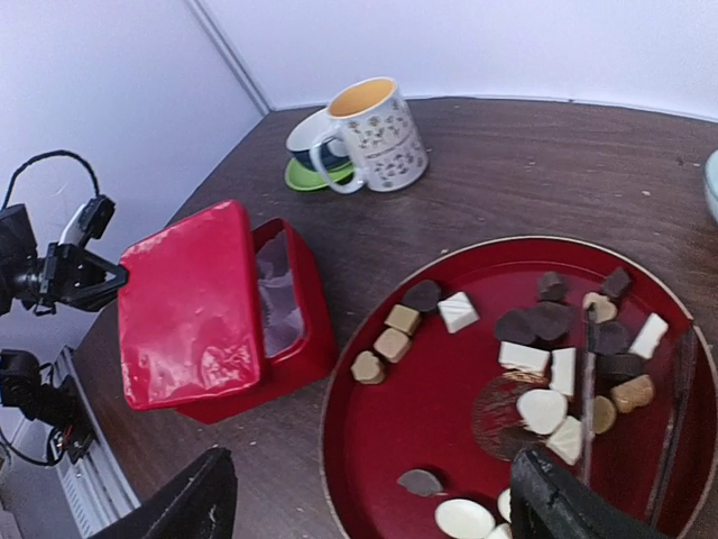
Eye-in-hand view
Position of the lid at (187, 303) w.r.t. the fingertips, camera axes x right, y up, z backward, in cm. -> (-16.7, 2.0, -23.8)
